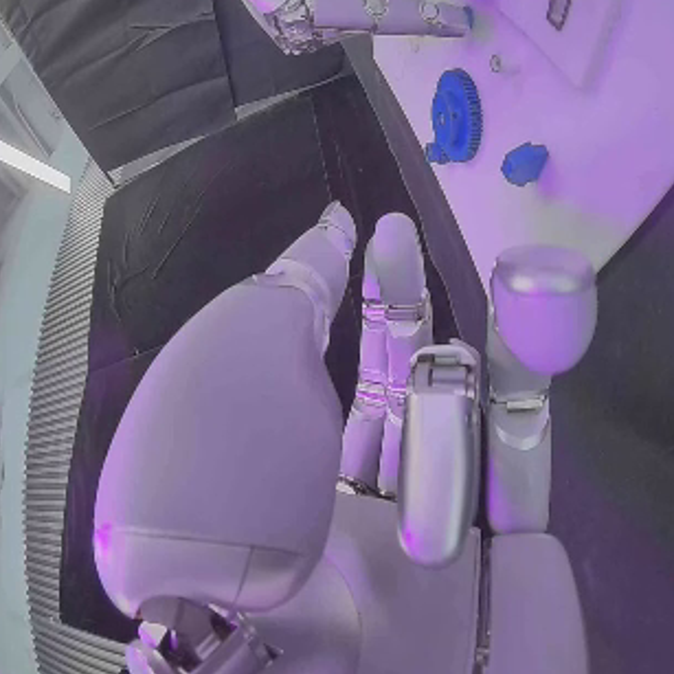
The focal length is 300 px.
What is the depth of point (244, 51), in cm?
104.1
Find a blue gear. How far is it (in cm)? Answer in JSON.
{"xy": [455, 108], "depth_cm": 18.9}
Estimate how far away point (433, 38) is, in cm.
20.6
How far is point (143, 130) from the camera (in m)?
1.113
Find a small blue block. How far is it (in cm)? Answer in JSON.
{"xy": [521, 165], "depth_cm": 13.1}
